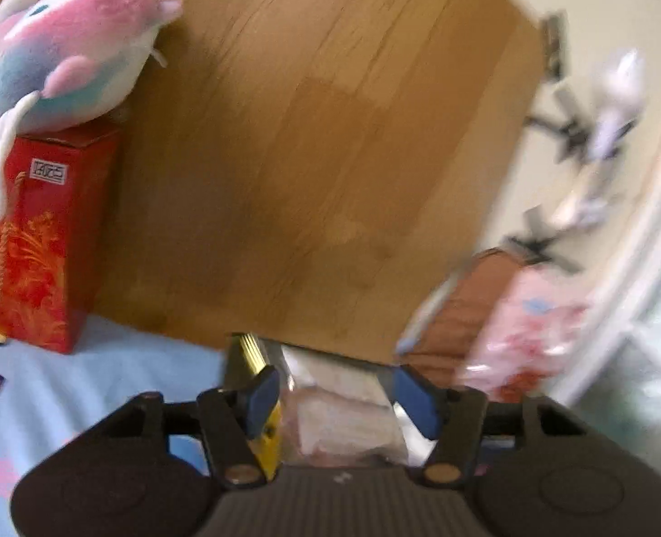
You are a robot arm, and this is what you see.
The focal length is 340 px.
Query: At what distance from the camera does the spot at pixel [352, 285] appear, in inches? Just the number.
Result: 15.6
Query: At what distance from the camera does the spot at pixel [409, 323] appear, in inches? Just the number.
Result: 17.7
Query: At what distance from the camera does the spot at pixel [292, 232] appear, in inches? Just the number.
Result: 13.7
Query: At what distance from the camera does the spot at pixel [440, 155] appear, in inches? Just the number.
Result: 13.0
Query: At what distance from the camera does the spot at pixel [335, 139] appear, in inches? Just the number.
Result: 12.1
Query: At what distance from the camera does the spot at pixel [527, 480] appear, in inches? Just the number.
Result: 1.8
